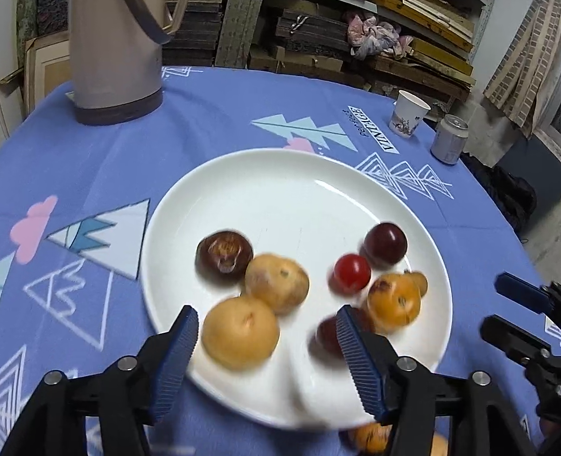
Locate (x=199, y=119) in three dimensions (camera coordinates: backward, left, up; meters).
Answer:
(-0.368, 0.118, 0.162)

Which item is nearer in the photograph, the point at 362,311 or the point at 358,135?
the point at 362,311

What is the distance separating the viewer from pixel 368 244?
23.5cm

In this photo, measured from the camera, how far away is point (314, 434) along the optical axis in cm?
14.3

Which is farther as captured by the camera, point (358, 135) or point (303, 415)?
point (358, 135)

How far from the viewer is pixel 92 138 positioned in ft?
0.984

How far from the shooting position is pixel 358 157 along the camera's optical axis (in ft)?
1.279

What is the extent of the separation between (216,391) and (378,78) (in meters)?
1.510

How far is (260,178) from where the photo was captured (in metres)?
0.271

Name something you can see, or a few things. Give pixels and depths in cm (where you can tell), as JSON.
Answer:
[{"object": "white plate", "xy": [293, 186], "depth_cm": 28.2}, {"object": "tall beige thermos", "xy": [117, 28]}, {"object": "paper cup", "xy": [408, 114], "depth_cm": 46.6}, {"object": "can", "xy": [449, 139], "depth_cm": 43.8}]

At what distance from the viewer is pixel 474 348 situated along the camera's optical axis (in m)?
0.210

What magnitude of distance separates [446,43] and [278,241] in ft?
5.610

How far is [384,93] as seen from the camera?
1.290m

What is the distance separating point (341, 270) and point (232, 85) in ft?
1.420

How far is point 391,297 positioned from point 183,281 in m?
0.151

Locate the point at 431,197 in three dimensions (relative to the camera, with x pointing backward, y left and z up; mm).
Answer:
(-369, -231, 48)

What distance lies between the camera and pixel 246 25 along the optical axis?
1045mm
